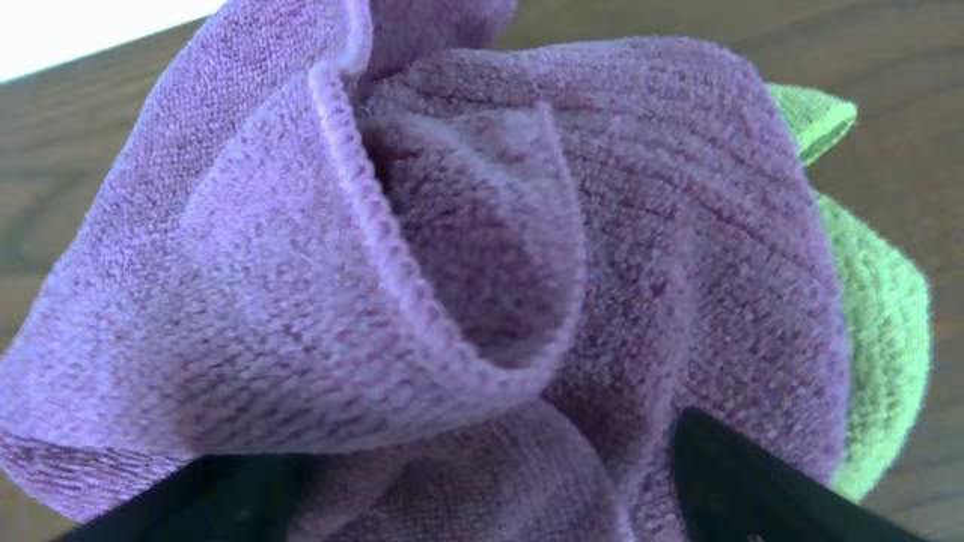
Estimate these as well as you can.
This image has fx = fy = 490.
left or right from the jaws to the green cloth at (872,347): Right
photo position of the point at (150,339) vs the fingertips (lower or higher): Higher
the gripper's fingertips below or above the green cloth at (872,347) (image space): Below
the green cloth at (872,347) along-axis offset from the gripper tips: 2.7cm
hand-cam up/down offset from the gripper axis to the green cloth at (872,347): Up: 0.5cm
